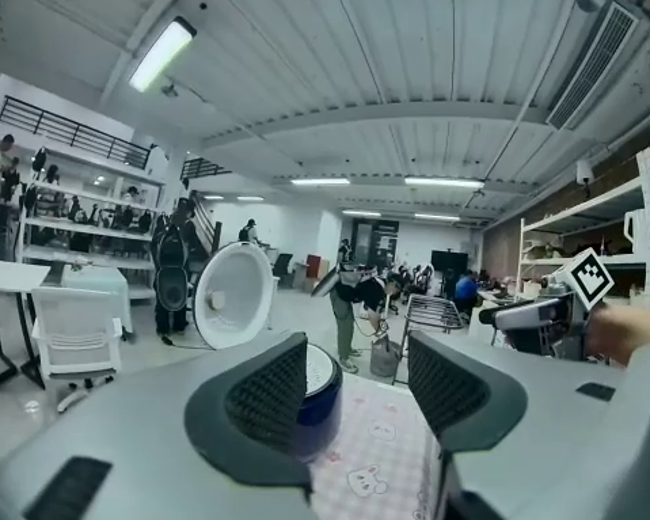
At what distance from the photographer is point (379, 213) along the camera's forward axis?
4316 millimetres

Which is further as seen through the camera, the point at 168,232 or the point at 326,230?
the point at 326,230

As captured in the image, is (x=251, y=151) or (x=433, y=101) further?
(x=251, y=151)

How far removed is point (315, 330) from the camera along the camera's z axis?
3118 mm

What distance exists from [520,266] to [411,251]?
7.738ft

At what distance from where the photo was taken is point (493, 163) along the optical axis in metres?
2.272

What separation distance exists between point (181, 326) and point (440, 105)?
12.666ft

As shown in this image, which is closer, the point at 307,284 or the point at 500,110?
the point at 500,110

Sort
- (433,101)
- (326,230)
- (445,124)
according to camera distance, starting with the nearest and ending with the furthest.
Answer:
(433,101) < (445,124) < (326,230)

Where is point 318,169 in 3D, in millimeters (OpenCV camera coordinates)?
(-173, -1862, 3971)

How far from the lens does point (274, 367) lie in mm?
76

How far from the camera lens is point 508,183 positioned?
2809 mm

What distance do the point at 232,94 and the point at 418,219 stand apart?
4132 millimetres

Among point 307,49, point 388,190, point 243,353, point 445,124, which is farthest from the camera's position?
point 388,190

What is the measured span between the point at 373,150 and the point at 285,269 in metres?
3.239

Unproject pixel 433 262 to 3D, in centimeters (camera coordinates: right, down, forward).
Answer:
(238.1, 10.4, 414.9)

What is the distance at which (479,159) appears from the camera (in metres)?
2.384

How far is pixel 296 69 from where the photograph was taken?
1.517m

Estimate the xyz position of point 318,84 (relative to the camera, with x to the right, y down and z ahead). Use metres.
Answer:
(-0.127, -1.810, 1.699)

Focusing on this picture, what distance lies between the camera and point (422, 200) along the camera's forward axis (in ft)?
13.170

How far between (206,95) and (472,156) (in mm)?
3852

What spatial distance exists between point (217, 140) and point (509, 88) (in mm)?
4135

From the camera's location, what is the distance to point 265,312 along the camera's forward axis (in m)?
0.611
